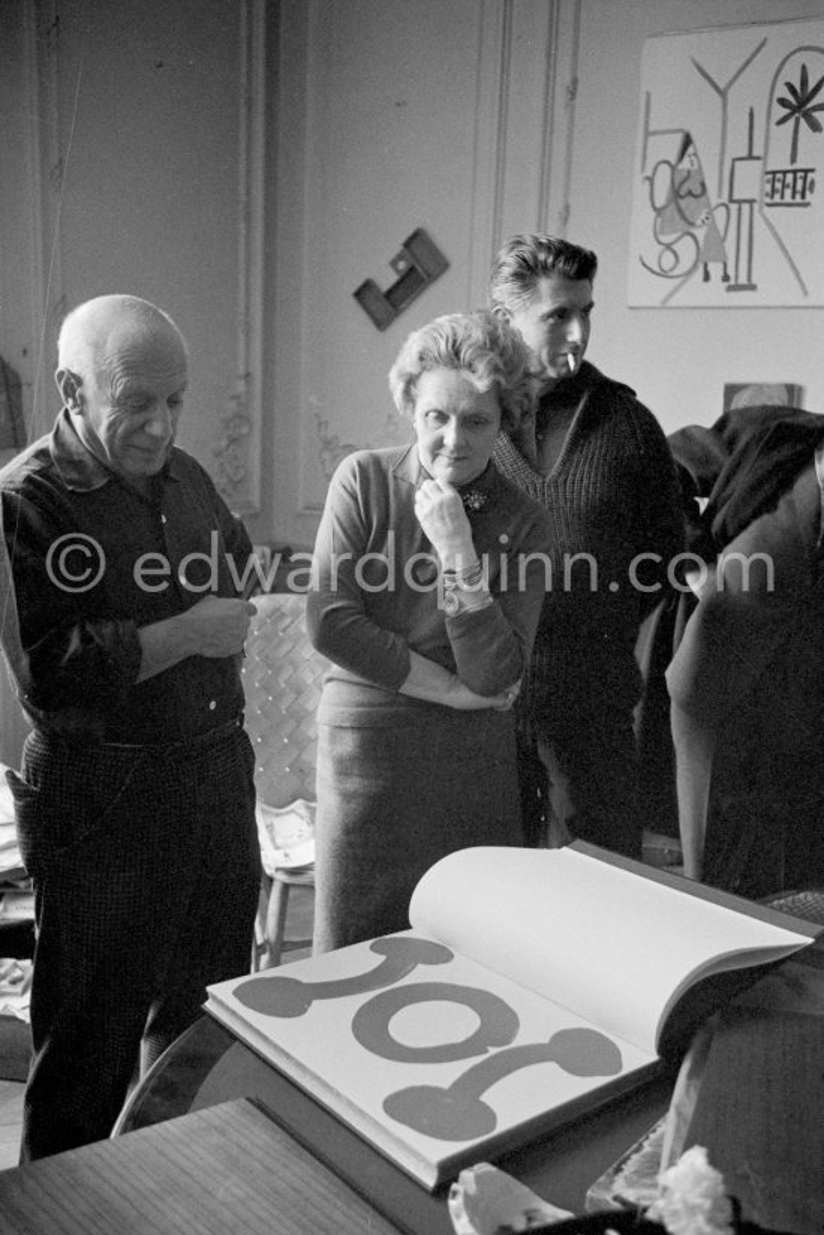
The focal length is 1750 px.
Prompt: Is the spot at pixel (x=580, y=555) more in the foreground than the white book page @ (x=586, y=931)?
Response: No

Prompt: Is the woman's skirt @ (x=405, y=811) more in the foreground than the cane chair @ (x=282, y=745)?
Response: Yes

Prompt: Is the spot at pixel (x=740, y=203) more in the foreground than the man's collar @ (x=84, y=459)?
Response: No

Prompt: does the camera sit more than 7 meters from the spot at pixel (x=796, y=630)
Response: No

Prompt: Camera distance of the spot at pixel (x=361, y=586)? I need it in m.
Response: 2.806 meters

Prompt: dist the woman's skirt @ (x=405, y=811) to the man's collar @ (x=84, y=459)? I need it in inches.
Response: 29.4 inches

